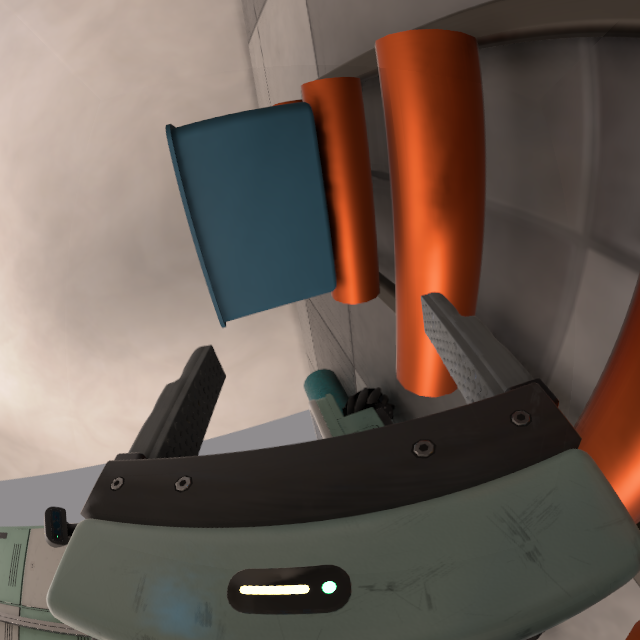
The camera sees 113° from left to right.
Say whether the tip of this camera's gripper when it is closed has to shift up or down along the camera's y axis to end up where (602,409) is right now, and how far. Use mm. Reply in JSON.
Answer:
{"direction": "down", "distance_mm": 23}

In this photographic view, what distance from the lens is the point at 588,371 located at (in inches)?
7.10

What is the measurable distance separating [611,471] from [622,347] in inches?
1.73

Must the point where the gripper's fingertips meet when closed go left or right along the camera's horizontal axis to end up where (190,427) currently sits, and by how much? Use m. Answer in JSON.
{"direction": "left", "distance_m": 0.049}

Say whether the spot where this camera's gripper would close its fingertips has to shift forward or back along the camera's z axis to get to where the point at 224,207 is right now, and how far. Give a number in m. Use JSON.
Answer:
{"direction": "forward", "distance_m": 0.115}

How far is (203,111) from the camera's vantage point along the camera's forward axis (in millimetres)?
1012

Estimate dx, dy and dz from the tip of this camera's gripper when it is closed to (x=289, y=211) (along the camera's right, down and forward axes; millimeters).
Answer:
(-27, -109, 135)

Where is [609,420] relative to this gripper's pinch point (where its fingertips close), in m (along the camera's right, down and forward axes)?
(0.099, 0.025, -0.077)

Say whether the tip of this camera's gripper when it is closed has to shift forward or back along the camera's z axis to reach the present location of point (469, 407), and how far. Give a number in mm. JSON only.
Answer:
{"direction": "back", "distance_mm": 92}

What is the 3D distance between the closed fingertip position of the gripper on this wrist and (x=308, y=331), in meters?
1.278

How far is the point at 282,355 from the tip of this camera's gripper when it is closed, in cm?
155.5

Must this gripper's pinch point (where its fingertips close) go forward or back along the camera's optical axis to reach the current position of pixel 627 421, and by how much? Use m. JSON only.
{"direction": "back", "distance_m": 0.086}

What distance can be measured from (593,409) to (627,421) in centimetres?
2.3

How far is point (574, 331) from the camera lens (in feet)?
0.619

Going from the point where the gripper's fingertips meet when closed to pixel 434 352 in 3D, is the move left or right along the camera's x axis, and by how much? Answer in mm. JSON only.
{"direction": "right", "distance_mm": 79}

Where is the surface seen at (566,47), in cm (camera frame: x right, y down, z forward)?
(15.2, -16.8, 10.7)

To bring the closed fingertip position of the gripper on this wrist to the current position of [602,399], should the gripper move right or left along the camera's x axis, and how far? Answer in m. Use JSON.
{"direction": "right", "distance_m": 0.102}

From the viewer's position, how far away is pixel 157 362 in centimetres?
147.0

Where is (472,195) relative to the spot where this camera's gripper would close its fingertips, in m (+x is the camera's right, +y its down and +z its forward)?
(0.084, -0.076, 0.001)
